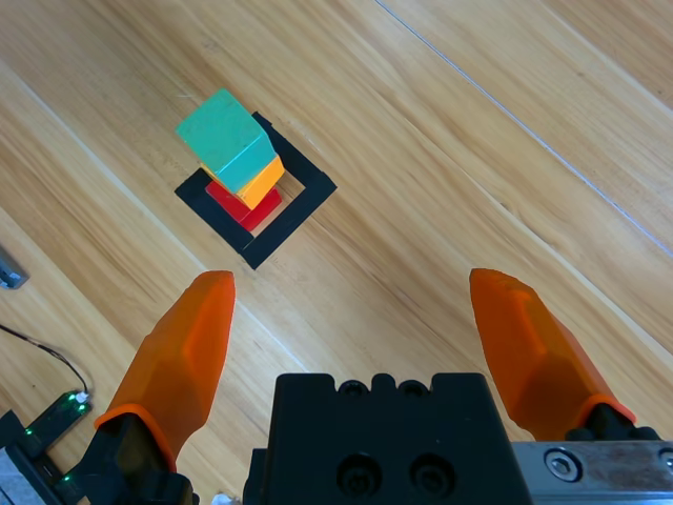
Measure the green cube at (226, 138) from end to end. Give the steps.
True size ≈ 5.3 cm
Endpoints: (198, 107), (258, 174)
Apparent size = sqrt((258 - 198)^2 + (174 - 107)^2) = 90 px
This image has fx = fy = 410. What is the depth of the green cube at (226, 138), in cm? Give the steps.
Distance = focal length * true size / apparent size = 410 * 5.3 / 90 = 24.1 cm
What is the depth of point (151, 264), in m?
0.357
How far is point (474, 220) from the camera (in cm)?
35.5
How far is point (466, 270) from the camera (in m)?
0.351
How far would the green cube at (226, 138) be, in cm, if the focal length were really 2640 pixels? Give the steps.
Distance = focal length * true size / apparent size = 2640 * 5.3 / 90 = 155.5 cm
